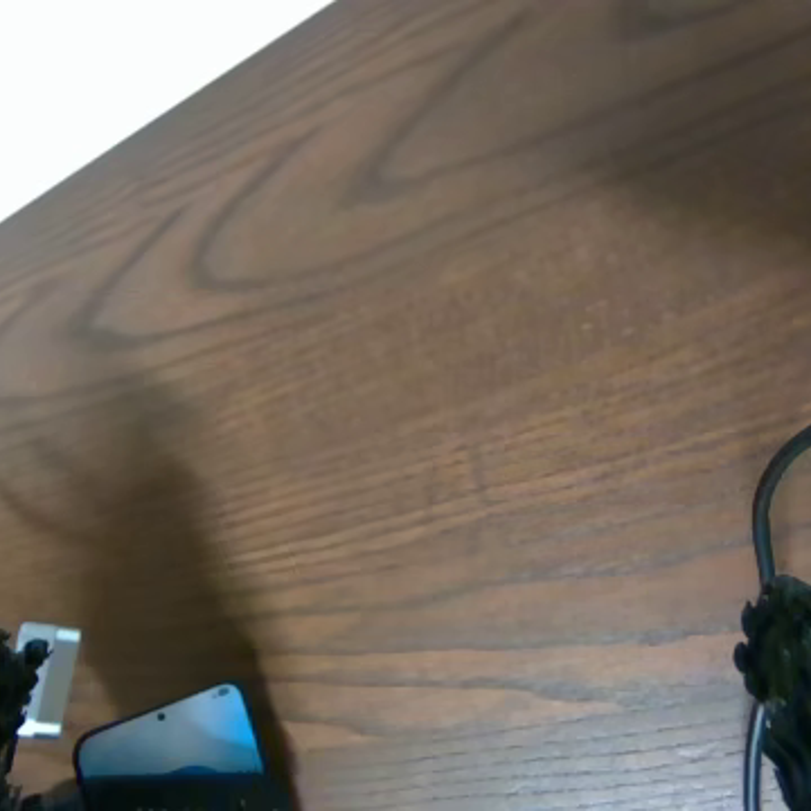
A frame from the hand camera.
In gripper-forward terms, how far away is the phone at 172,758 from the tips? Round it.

0.15 m

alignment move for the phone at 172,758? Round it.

left 0.08 m; down 0.20 m

